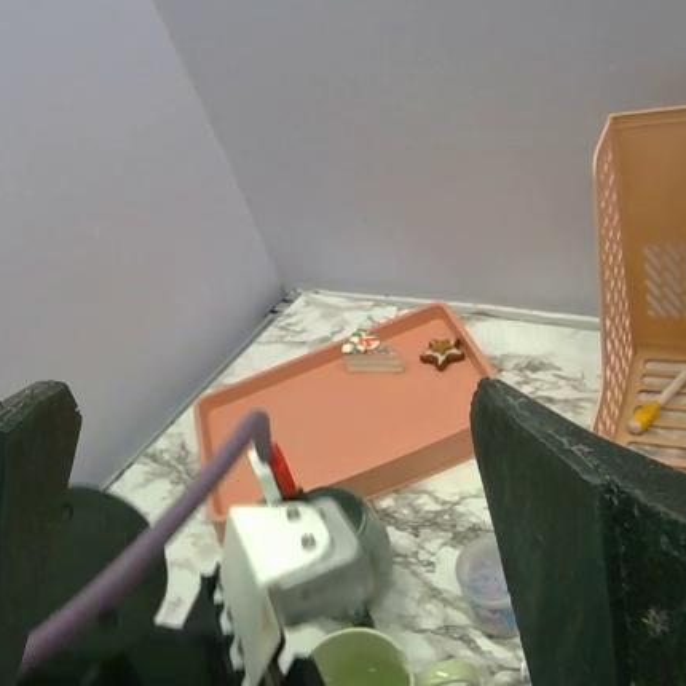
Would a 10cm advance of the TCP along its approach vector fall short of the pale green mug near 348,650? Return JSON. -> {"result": false}
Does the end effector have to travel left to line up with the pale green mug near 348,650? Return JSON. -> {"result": false}
